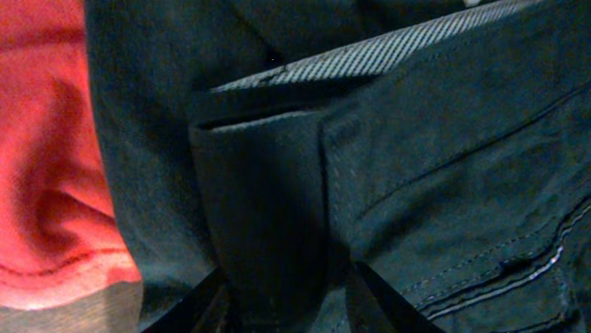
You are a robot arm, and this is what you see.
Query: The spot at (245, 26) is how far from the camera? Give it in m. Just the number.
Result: 0.094
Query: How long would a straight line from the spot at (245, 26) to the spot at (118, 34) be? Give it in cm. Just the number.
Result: 3.6
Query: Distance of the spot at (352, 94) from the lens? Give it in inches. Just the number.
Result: 4.1
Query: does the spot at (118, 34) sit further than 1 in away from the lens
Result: Yes.
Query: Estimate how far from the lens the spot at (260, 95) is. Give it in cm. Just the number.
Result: 9.6
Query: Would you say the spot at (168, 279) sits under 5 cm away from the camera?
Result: No.
